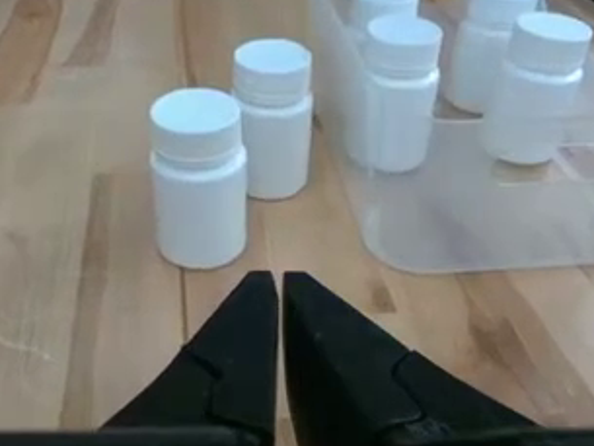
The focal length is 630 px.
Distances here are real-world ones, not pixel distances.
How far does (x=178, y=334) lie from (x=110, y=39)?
30.1cm

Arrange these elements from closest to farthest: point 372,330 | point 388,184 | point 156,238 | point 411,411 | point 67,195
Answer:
point 411,411 → point 372,330 → point 388,184 → point 156,238 → point 67,195

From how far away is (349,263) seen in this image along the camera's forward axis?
28.8 centimetres

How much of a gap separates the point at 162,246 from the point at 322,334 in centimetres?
20.8

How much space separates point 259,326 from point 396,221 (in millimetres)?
196

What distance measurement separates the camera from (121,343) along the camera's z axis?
0.794 ft

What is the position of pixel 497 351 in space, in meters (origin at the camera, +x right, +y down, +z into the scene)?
(0.076, 0.049, 0.253)

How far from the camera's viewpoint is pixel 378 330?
0.084 m

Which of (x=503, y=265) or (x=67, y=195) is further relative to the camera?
(x=67, y=195)

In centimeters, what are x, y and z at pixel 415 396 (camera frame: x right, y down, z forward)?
(1.2, 1.8, 6.7)

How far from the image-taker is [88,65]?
1.409 feet

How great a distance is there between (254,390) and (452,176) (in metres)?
0.196

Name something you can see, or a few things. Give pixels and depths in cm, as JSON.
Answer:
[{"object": "basket", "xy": [468, 207], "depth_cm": 25.9}]

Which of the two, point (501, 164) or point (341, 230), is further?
point (341, 230)

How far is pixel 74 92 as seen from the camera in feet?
1.305

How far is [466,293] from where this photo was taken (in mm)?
278

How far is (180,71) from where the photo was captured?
1.410 ft

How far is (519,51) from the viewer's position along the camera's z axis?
0.327 meters
